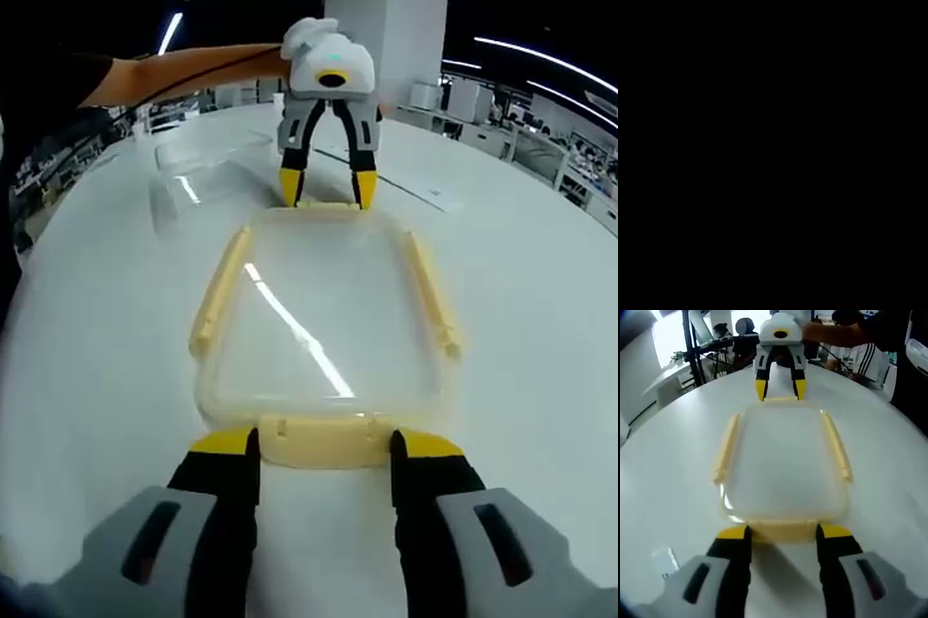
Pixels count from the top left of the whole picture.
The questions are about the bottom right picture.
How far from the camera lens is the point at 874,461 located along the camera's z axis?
0.521ft

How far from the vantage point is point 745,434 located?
0.20 m

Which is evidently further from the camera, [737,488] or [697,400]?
[697,400]

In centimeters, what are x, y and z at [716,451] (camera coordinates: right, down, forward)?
(-8.5, -1.8, 18.7)

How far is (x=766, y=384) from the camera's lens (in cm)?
21.8

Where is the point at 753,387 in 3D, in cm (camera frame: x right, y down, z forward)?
(-5.3, -19.0, 29.9)

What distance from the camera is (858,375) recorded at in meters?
0.58

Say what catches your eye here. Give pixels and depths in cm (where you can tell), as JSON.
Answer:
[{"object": "storage box", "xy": [780, 464], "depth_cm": 16.7}, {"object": "round white table", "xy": [651, 489]}, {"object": "end latch", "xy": [780, 530], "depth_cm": 12.2}, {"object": "small paper label", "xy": [665, 560]}]

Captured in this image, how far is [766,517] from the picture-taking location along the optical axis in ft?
0.43

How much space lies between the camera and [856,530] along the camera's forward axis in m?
0.11

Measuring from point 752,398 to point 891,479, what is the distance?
0.30 meters

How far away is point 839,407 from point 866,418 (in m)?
0.06

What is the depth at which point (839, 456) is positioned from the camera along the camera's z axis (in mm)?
151

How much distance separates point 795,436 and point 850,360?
2.947 ft

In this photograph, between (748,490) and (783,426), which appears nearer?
(748,490)

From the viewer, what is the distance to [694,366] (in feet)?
1.45

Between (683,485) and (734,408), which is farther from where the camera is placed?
(734,408)

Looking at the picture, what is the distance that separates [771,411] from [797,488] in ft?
0.49
